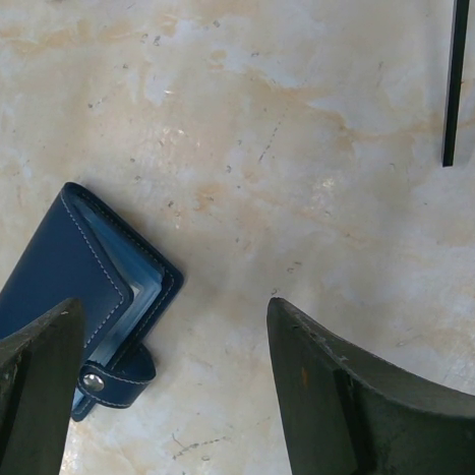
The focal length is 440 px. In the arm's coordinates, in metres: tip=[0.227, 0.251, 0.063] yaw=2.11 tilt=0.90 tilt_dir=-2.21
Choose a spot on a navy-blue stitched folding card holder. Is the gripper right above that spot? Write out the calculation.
Navy-blue stitched folding card holder: at (90, 261)
Going straight down, the gripper lands at: (226, 288)
Gap right in the picture ~ -0.054 m
Gap up in the picture ~ 0.011 m
Picture right, in the arm's axes = (cos(yaw), sin(yaw)) = (cos(2.11), sin(2.11)) = (-0.513, 0.858)
Picture up, in the arm's axes = (-sin(yaw), cos(yaw)) = (-0.858, -0.513)
Move = gap right * picture right + gap up * picture up = -0.054 * (-0.513, 0.858) + 0.011 * (-0.858, -0.513) = (0.018, -0.052) m
Goal = tip + move = (0.227, 0.251) + (0.018, -0.052) = (0.245, 0.199) m
Distance to move = sqrt(0.018**2 + (-0.052)**2) = 0.055 m
Lined up (within 0.02 m)? 0.055 >= 0.02, so no
